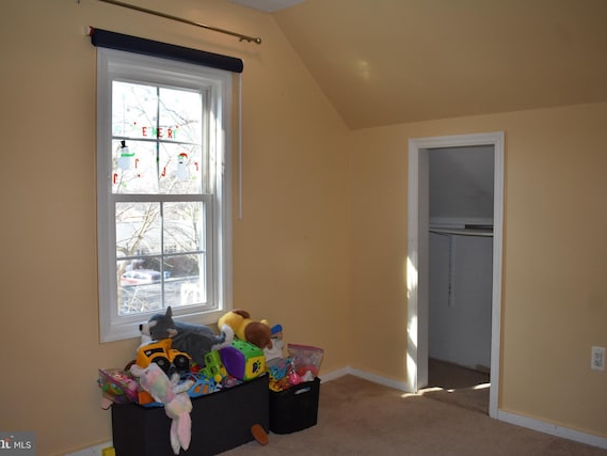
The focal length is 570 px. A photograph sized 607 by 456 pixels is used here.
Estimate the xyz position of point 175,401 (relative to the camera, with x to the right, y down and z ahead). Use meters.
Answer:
(-0.60, 0.81, 2.66)

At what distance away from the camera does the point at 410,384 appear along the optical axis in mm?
3954

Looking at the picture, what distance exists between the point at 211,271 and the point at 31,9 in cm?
167

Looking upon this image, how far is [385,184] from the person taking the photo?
407 cm

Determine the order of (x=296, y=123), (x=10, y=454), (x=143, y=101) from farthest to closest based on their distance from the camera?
(x=296, y=123) > (x=143, y=101) > (x=10, y=454)

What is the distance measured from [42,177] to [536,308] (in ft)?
9.11

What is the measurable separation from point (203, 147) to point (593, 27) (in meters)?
2.16

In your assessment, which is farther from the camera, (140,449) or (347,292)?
(347,292)

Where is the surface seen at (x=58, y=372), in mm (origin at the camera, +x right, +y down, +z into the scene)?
(-1194, 701, 2749)

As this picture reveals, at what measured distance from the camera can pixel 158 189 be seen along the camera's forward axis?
3195mm

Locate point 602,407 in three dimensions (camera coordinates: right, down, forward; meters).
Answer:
(1.63, 0.98, 3.09)

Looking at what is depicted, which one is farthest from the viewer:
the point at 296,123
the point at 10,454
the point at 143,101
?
the point at 296,123

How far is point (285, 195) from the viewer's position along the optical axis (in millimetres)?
3814

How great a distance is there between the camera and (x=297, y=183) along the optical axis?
3.89 metres

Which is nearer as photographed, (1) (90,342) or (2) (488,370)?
(1) (90,342)

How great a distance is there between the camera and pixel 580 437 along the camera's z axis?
3148mm

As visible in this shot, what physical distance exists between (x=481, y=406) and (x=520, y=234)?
1148 millimetres

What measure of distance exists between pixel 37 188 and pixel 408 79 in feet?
7.27

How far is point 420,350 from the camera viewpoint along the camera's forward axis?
156 inches

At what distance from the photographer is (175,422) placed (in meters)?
2.65

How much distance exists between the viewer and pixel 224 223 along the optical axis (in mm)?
3412

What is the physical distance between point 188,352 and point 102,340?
44 cm

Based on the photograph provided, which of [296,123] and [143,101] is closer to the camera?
[143,101]
